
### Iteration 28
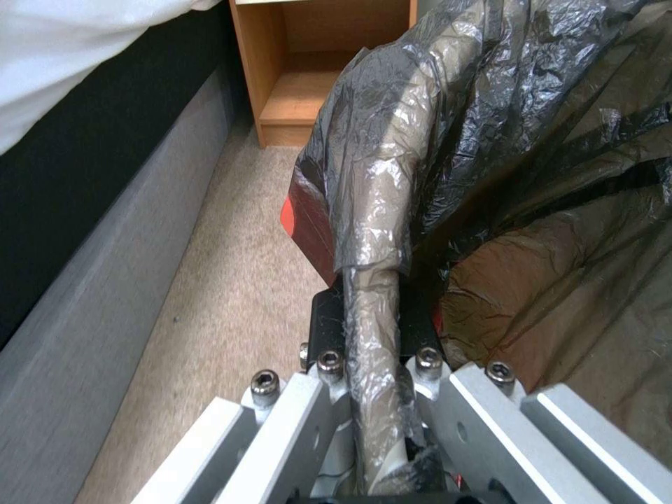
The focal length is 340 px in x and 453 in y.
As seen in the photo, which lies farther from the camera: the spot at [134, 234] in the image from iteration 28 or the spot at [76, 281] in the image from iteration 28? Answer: The spot at [134, 234] in the image from iteration 28 is farther.

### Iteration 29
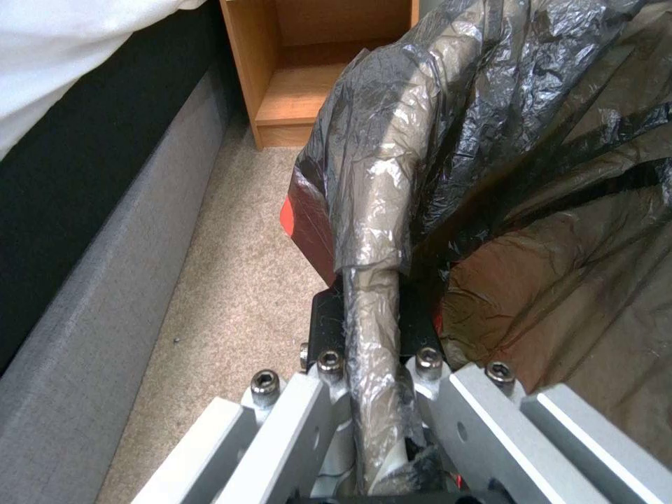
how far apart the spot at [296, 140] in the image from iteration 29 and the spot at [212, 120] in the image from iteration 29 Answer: They're about 19.8cm apart.
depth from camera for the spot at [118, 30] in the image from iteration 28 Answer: About 45.4cm.
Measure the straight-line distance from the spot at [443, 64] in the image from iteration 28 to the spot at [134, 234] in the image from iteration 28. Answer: Around 56.1cm.
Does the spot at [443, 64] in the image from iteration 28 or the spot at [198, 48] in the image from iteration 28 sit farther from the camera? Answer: I think the spot at [198, 48] in the image from iteration 28.
